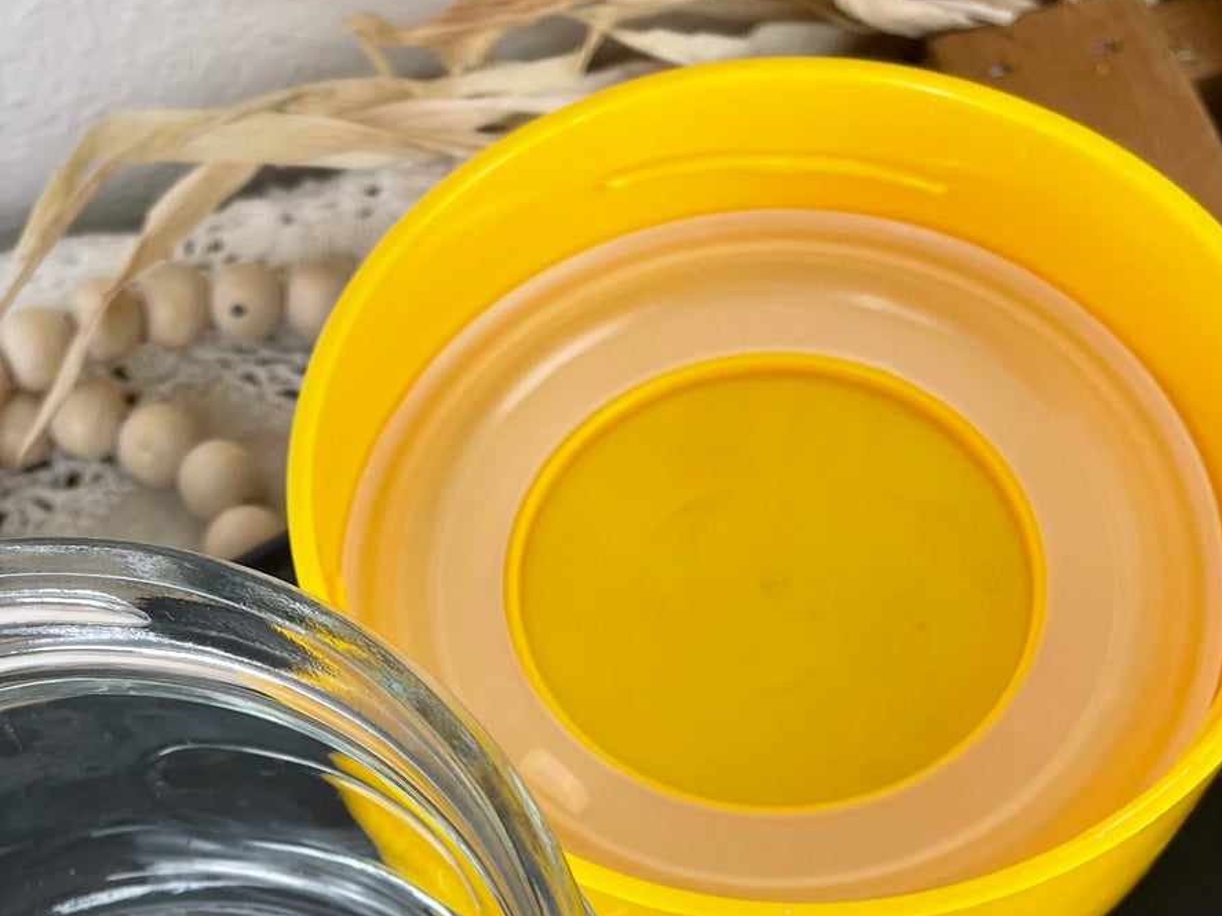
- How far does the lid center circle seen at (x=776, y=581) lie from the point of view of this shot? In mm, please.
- That's 399mm.
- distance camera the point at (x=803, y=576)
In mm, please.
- It's 399mm away.
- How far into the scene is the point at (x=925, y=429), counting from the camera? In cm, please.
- The camera is 40.4cm from the point at (x=925, y=429).
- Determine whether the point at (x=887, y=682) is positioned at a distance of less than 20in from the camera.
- yes
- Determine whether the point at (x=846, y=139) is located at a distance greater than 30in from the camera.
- no
